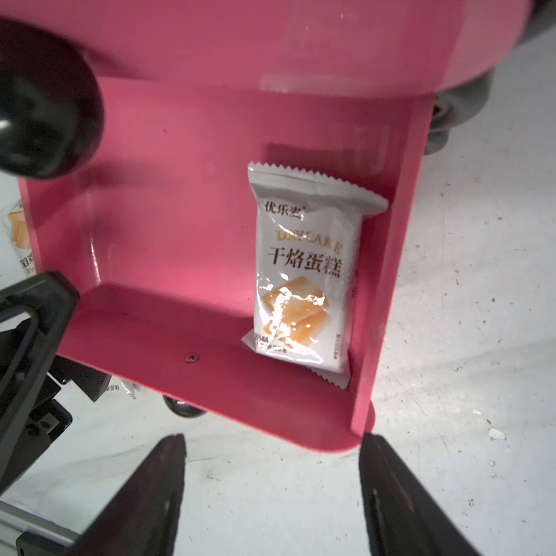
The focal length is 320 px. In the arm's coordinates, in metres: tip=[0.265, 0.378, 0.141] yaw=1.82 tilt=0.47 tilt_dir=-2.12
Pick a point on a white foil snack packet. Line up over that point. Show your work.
White foil snack packet: pixel (314, 208)
Spot straight below the gripper: (319, 372)
Offset right in the image ≈ -0.001 m
Offset up in the image ≈ 0.069 m
Image right, in the arm's axes = (cos(yaw), sin(yaw)) = (cos(1.82), sin(1.82)) = (-0.247, 0.969)
Image up, in the arm's axes = (-sin(yaw), cos(yaw)) = (-0.969, -0.247)
Move = offset right · image right + offset up · image up = -0.001 · (-0.247, 0.969) + 0.069 · (-0.969, -0.247) = (-0.067, -0.018) m
Goal = tip + move = (0.265, 0.378) + (-0.067, -0.018) = (0.198, 0.360) m
Distance to move = √((-0.067)² + (-0.018)²) = 0.069 m
Lined up before the move (within 0.02 m)? 0.069 ≥ 0.02, so no
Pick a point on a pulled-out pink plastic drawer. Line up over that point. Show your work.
Pulled-out pink plastic drawer: pixel (143, 226)
Spot straight below the gripper: (319, 372)
Offset right in the image ≈ -0.103 m
Offset up in the image ≈ 0.062 m
Image right, in the arm's axes = (cos(yaw), sin(yaw)) = (cos(1.82), sin(1.82)) = (-0.247, 0.969)
Image up, in the arm's axes = (-sin(yaw), cos(yaw)) = (-0.969, -0.247)
Move = offset right · image right + offset up · image up = -0.103 · (-0.247, 0.969) + 0.062 · (-0.969, -0.247) = (-0.035, -0.115) m
Goal = tip + move = (0.265, 0.378) + (-0.035, -0.115) = (0.230, 0.263) m
Distance to move = √((-0.035)² + (-0.115)²) = 0.120 m
Lined up before the move (within 0.02 m)? 0.120 ≥ 0.02, so no
